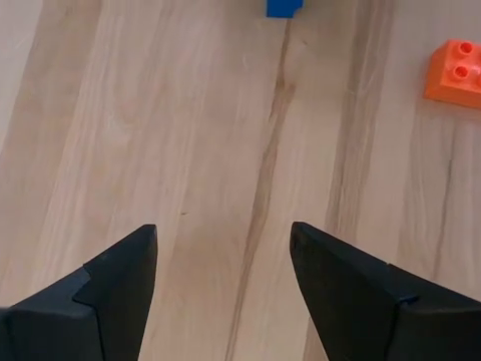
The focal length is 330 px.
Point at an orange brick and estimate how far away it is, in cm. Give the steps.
Location: (470, 66)
Edges: (467, 105), (479, 44)
Size in pixels = sqrt((479 - 467)^2 + (105 - 44)^2) = 62 px
Real size: about 3.6 cm
Depth = focal length * real size / size in pixels = 330 * 3.6 / 62 = 19.2 cm
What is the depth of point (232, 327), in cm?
20.5
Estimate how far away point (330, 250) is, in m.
0.081
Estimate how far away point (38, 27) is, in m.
0.247
